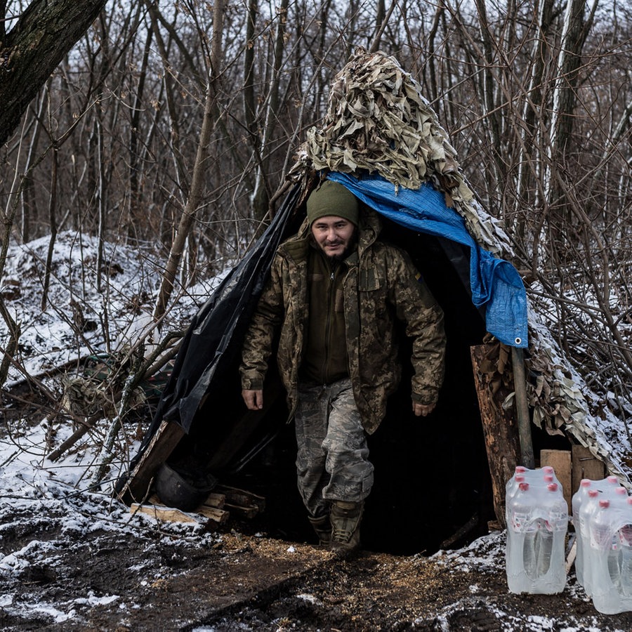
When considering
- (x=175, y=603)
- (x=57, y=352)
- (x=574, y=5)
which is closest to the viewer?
(x=175, y=603)

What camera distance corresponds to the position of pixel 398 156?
3.91 m

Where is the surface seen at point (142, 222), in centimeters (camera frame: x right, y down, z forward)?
(-263, -142, 1044)

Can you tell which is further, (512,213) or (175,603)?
(512,213)

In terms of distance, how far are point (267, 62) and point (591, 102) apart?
6782 millimetres

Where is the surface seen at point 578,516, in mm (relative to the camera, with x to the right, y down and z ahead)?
(1203, 920, 3162)

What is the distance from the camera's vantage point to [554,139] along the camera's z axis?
5977 mm

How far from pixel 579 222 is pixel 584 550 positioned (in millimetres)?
2551

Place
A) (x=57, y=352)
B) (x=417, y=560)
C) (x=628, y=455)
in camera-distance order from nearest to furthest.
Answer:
(x=417, y=560), (x=628, y=455), (x=57, y=352)

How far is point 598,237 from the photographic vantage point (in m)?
4.17

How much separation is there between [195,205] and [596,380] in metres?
3.35

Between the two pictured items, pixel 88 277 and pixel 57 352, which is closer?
pixel 57 352

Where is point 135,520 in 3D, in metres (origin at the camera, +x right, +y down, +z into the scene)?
(-1.11, 1.27, 4.26)

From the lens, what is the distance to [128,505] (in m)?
4.48

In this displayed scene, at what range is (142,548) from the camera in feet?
12.8

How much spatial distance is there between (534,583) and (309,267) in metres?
2.05

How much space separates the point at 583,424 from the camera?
3.65 meters

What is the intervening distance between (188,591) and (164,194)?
5.01m

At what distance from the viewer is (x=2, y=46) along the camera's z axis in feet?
10.8

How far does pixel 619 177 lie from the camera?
8.85m

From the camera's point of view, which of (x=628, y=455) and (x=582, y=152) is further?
(x=582, y=152)

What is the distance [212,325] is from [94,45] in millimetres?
8590

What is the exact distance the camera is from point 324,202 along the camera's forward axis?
3877 millimetres
